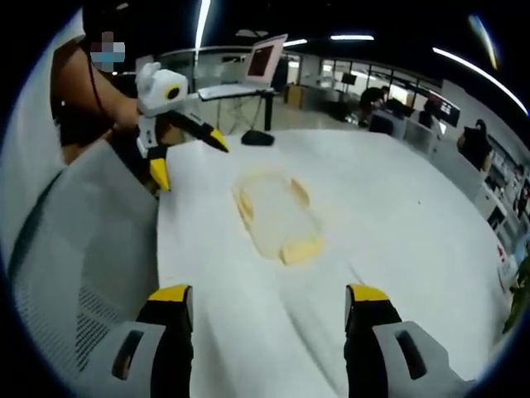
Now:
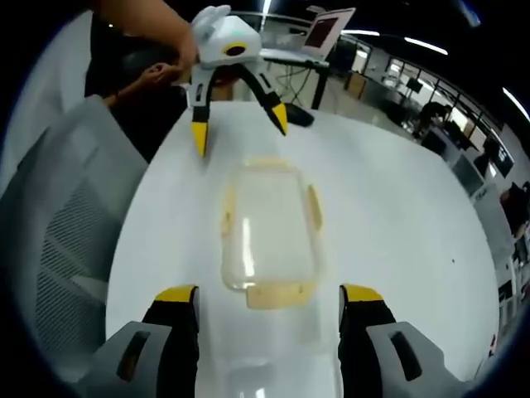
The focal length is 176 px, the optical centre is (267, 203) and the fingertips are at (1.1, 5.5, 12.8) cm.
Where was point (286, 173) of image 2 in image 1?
[271, 179]
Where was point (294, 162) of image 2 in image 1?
[273, 172]
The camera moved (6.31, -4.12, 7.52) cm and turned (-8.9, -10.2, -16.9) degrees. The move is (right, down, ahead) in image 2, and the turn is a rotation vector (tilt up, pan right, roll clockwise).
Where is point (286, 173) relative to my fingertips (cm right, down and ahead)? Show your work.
In image 1: (271, 179)
Lens distortion: small
Without the rotation = (271, 179) rotated by (8.9, 10.2, 16.9) degrees = (315, 157)
Disparity in x = 315 − 286 = 29 px
Pixels from centre = 315 − 267 = 48 px
Depth = (focal length × move right − pixels from centre × move ahead) / disparity = (176 × 6.31 − 48 × 7.52) / 29 = (1110.56 − 360.96) / 29 = 749.6 / 29 = 25.8 cm
Right of the camera = (x − centre x) × depth / focal length = (286 − 267) × 25.8 / 176 = 2.8 cm
Down from the camera = (y − centre y) × depth / focal length = (173 − 203) × 25.8 / 176 = -4.4 cm
Offset = (right, down, depth) − fingertips = (2.8, -4.4, 25.8) − (1.1, 5.5, 12.8) = (1.7, -9.9, 13.0) cm
Between the fingers? no
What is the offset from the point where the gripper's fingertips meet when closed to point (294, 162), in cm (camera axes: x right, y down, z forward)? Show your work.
In image 1: (273, 172)
Lens distortion: small
Without the rotation = (273, 172) rotated by (8.9, 10.2, 16.9) degrees = (319, 150)
Disparity in x = 319 − 294 = 25 px
Pixels from centre = 319 − 267 = 52 px
Depth = (focal length × move right − pixels from centre × move ahead) / disparity = (176 × 6.31 − 52 × 7.52) / 25 = (1110.56 − 391.04) / 25 = 719.52 / 25 = 28.8 cm
Right of the camera ≈ 4.6 cm
Down from the camera ≈ -7.0 cm
Offset = (right, down, depth) − fingertips = (4.6, -7.0, 28.8) − (1.1, 5.5, 12.8) = (3.5, -12.5, 16.0) cm
Between the fingers? no
